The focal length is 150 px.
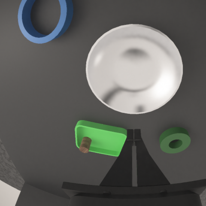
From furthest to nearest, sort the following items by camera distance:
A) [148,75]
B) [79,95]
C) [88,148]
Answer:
1. [88,148]
2. [79,95]
3. [148,75]

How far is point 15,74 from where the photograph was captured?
282mm

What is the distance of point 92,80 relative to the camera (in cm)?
22.6

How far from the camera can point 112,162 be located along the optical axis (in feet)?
1.27

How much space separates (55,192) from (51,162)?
1.166 feet

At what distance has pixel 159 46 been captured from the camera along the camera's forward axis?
0.19 metres

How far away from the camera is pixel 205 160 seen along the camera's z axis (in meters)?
0.33

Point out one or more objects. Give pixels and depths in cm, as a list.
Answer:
- bowl [134,69]: 22.5 cm
- cylinder [85,144]: 31.9 cm
- tray [101,138]: 33.1 cm

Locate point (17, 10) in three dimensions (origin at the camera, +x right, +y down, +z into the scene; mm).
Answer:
(-168, -166, 204)

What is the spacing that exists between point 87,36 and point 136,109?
5.68 inches

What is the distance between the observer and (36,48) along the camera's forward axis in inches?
9.49

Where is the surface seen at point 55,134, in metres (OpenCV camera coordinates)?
(-0.124, 0.080, 0.363)

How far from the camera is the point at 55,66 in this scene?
0.26 meters

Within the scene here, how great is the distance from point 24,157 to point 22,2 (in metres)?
0.51

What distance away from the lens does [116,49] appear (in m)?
0.21

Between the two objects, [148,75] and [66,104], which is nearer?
[148,75]

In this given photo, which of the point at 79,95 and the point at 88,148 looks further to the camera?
the point at 88,148

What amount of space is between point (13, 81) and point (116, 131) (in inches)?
10.18
